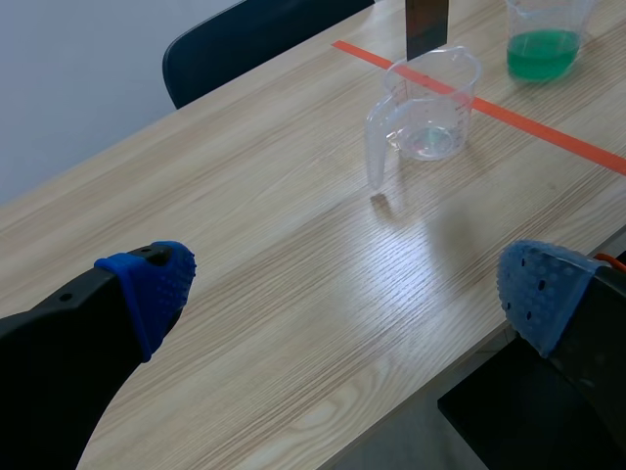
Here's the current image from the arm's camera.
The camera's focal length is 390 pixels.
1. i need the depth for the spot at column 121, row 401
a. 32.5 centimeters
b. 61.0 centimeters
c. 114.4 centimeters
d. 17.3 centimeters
a
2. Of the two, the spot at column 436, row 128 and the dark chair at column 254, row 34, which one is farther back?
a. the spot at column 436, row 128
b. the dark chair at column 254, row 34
b
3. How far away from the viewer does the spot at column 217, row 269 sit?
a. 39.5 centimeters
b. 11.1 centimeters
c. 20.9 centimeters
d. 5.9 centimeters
a
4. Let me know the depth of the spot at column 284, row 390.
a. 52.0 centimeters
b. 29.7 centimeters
b
